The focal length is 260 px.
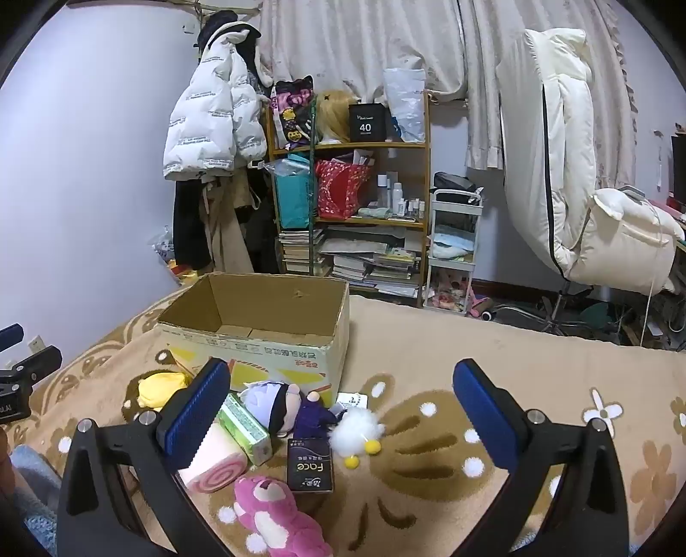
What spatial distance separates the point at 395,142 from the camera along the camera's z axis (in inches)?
35.57

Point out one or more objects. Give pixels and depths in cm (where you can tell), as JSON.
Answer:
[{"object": "open cardboard box", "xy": [257, 343], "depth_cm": 27.0}, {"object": "white fluffy toy", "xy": [358, 426], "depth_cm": 24.5}, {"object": "green packet", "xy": [247, 429], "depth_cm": 23.4}, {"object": "purple doll", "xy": [283, 405], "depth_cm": 26.8}, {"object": "pink bear", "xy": [275, 514]}, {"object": "black Face box", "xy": [311, 469], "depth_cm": 22.3}]

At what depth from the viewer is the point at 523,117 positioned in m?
0.54

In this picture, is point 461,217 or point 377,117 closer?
point 377,117

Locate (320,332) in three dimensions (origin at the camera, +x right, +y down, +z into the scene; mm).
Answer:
(-35, 79, 431)

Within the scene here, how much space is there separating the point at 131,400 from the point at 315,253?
0.98 meters

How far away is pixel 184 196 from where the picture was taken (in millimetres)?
1016

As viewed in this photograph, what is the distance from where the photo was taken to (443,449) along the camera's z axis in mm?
246

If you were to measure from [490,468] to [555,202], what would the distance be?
606 millimetres

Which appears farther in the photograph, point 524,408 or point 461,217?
point 461,217

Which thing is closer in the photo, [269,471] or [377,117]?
[269,471]

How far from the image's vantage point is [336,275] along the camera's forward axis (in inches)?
49.46

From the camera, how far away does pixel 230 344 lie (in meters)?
0.28

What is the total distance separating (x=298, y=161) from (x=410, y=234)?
58.2 cm

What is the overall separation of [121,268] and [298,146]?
1047 millimetres

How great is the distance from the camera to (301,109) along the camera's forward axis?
0.95 m

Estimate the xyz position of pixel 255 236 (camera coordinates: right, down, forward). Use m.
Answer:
(-0.445, -0.244, 1.295)

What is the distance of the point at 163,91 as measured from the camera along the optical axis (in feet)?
2.92
